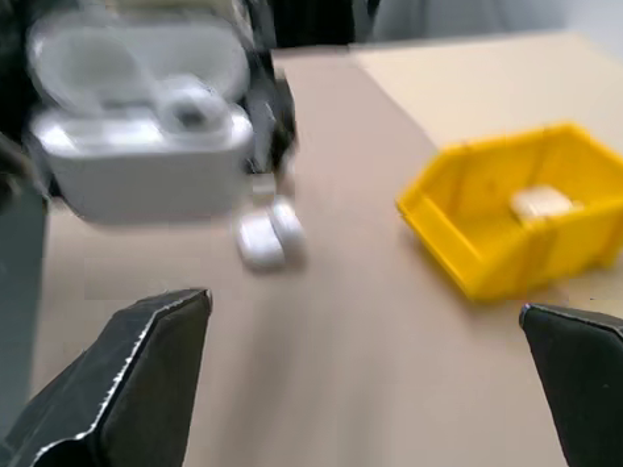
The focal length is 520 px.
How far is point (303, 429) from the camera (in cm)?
31.2
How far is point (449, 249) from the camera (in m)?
0.382
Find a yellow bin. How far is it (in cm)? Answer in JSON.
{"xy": [499, 253], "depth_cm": 35.0}
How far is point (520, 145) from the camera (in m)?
0.434
